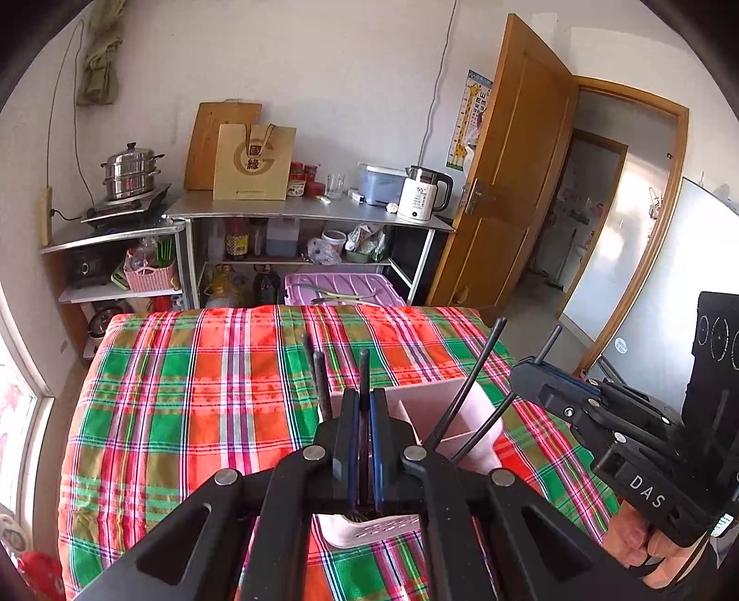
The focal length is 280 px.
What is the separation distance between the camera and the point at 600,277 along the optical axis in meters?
1.983

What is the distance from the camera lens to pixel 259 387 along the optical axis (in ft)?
1.163

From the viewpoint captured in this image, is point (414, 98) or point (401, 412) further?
point (414, 98)

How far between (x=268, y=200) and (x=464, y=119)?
124.1 cm

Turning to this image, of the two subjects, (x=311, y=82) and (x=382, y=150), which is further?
(x=382, y=150)

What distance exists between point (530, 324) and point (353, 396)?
2.596m

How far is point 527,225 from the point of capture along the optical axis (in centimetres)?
147.5

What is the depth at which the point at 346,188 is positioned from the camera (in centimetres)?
136.8

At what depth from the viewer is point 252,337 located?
422 mm

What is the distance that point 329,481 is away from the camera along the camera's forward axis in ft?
0.235

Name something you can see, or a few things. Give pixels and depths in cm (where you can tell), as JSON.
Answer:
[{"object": "black chopstick", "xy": [364, 370], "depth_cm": 13.5}, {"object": "plaid tablecloth", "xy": [194, 393], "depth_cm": 31.6}, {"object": "pink utensil basket", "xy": [459, 421]}]

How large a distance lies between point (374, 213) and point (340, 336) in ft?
2.737

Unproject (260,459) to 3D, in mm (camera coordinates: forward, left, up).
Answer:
(273, 117, -150)

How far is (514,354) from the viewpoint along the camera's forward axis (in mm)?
1813

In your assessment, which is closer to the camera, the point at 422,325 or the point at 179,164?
the point at 422,325

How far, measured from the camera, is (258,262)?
1.304 meters

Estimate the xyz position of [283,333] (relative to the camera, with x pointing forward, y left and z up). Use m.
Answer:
(0.450, 0.134, -0.015)

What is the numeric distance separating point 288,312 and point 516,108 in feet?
4.492
